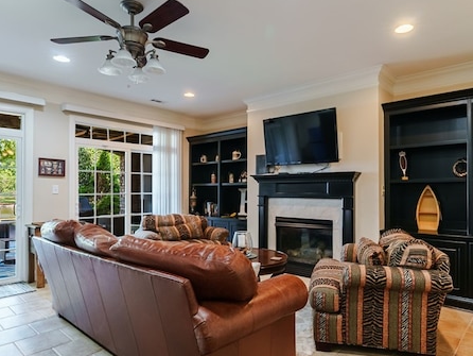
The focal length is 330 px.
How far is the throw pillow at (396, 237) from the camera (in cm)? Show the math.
Opposite edges: (379, 244), (410, 234)
Actual span ≈ 29.5 cm
Span in the image = √((410 − 379)² + (244 − 234)²) = 33 px
Distance from the camera = focal length × actual span ÷ span in the image = 330 × 29.5 ÷ 33 = 295.0 cm
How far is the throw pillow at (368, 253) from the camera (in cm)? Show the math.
Opposite edges: (355, 251), (384, 251)
Actual span ≈ 22.4 cm
Span in the image = 384 − 355 = 29 px
Distance from the camera = focal length × actual span ÷ span in the image = 330 × 22.4 ÷ 29 = 254.9 cm
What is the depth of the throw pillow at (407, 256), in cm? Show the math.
Opposite edges: (386, 251), (434, 256)
Actual span ≈ 35.5 cm
Span in the image = √((434 − 386)² + (256 − 251)²) = 48 px
Distance from the camera = focal length × actual span ÷ span in the image = 330 × 35.5 ÷ 48 = 244.1 cm
